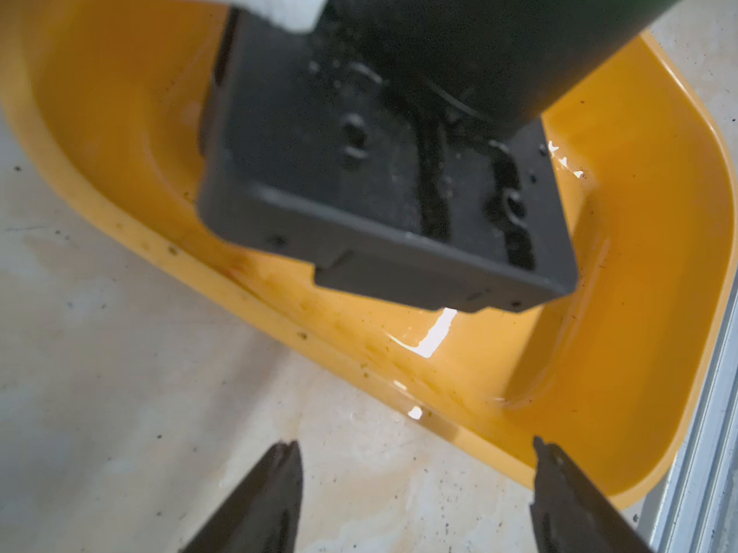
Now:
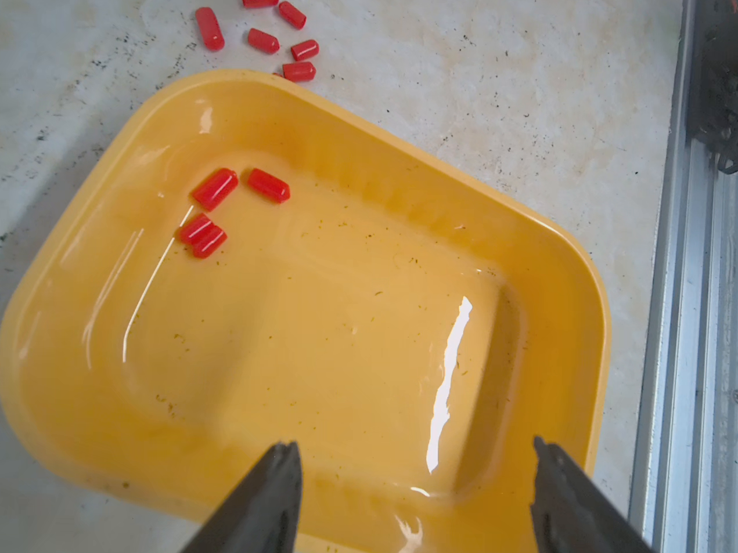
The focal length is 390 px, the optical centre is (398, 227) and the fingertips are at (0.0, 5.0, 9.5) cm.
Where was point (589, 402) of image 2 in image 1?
[699, 342]
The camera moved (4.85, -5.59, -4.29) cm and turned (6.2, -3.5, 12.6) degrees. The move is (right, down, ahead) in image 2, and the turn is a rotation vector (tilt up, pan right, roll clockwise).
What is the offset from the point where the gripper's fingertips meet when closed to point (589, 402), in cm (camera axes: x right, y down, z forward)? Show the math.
In image 1: (699, 342)
Lens distortion: small
With the camera's turn undone = (699, 342) rotated by (-6.2, 3.5, -12.6) degrees = (774, 318)
Parallax in x = 774 - 589 = 185 px
Pixels from centre = 774 - 398 = 376 px
Depth = (focal length * move right - pixels from centre * move ahead) / parallax = (390 * 4.85 - 376 * (-4.29)) / 185 = (1891.5 - (-1613.04)) / 185 = 3504.54 / 185 = 18.9 cm
Right of the camera ~ 9.3 cm
Down from the camera ~ 7.9 cm
From the fingertips = (right, down, depth) - fingertips = (9.3, 7.9, 18.9) - (0.0, 5.0, 9.5) = (9.3, 2.9, 9.4) cm
Between the fingers? no
